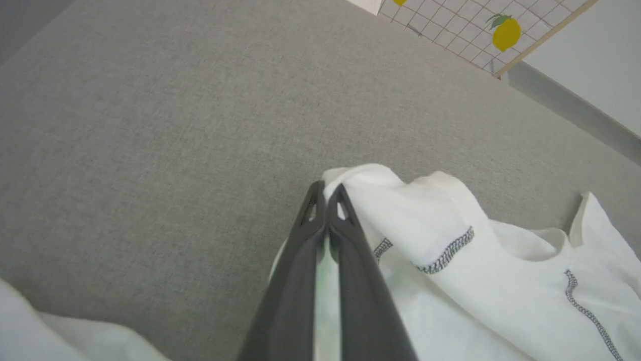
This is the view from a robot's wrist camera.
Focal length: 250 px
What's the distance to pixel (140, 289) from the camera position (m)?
Around 0.141 meters.
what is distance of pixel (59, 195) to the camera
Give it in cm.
Around 14.5 centimeters.
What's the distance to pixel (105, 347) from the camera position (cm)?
Around 12.0 centimeters.
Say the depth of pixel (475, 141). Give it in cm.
Around 24.6 centimeters.
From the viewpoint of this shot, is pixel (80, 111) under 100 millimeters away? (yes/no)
No.
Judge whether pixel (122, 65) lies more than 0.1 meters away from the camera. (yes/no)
Yes.
